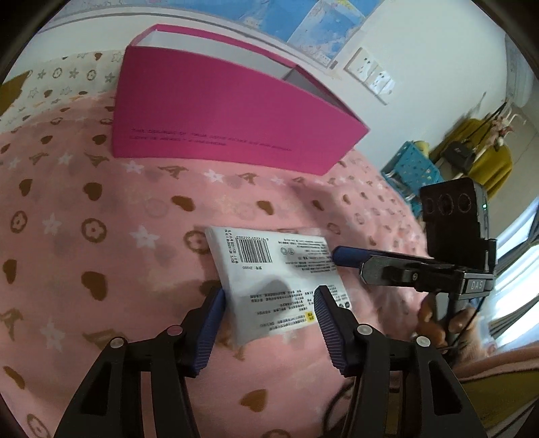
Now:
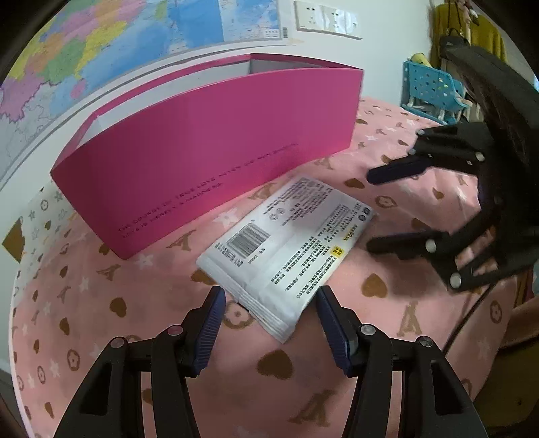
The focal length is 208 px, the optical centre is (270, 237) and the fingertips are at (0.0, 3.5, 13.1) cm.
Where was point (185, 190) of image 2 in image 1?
[200, 133]
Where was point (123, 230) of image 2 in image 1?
[135, 132]
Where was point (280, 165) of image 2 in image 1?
[270, 158]
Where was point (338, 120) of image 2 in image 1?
[327, 154]
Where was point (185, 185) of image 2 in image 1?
[202, 129]
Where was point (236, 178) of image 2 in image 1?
[238, 147]
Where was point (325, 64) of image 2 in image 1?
[344, 108]
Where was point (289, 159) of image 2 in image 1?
[278, 158]
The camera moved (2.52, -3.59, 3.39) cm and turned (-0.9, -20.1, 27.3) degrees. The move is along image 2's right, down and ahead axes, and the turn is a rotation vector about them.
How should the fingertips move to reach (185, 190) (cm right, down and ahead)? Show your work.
Match in image 1: (200, 133)
Lens distortion: too large to triangulate
Estimated depth ≈ 15.0 cm
Right of the camera ≈ -6.6 cm
Down from the camera ≈ -3.6 cm
Offset = (right, down, depth) − fingertips = (-6.6, -3.6, 15.0) − (0.0, 3.5, 13.1) = (-6.6, -7.1, 1.9) cm
Would the fingertips close on that exact spot? no
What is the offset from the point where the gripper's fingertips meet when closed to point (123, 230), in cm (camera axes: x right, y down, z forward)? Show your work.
Match in image 1: (135, 132)
Lens distortion: too large to triangulate
Estimated depth ≈ 13.6 cm
Right of the camera ≈ -11.7 cm
Down from the camera ≈ -0.5 cm
Offset = (right, down, depth) − fingertips = (-11.7, -0.5, 13.6) − (0.0, 3.5, 13.1) = (-11.7, -4.0, 0.5) cm
Would the fingertips close on that exact spot? no
